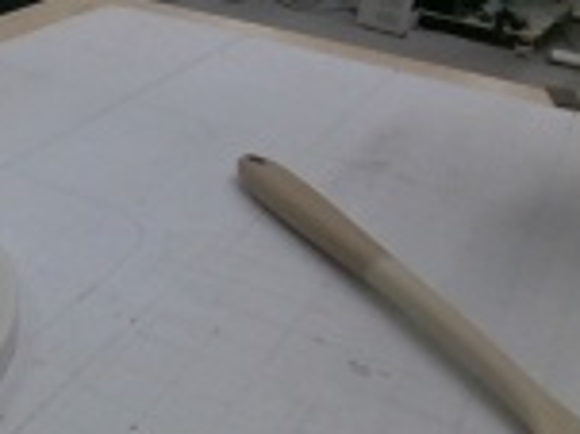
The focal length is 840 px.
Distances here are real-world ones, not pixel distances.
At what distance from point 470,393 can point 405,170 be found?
206 mm

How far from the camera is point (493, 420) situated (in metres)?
0.318

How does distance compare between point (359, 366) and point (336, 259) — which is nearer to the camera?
point (359, 366)

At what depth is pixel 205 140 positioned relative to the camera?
19.88 inches

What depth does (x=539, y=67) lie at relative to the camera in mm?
3111

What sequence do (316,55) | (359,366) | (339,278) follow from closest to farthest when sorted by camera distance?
(359,366) < (339,278) < (316,55)

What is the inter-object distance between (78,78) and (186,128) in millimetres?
102

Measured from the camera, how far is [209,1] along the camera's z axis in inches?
126.35

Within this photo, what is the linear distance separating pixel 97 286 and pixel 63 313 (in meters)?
0.025

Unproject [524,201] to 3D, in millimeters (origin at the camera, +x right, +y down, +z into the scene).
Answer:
(125, -7, 500)

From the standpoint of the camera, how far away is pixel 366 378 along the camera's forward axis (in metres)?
0.326

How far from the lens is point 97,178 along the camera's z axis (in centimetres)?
43.7

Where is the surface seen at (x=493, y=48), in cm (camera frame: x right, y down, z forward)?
(70.1, -59.8, 327.2)

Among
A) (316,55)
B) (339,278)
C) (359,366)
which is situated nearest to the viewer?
(359,366)

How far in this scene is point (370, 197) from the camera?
47.3 centimetres

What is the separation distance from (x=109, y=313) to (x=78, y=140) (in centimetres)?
17.5

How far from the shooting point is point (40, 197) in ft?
1.331

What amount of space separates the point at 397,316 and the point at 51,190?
0.594 feet

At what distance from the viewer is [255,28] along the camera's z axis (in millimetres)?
737

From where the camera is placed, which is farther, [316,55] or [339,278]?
[316,55]

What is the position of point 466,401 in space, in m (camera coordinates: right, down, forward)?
(0.064, 0.069, 0.326)

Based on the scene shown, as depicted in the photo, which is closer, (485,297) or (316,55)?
(485,297)

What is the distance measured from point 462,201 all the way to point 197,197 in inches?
5.84
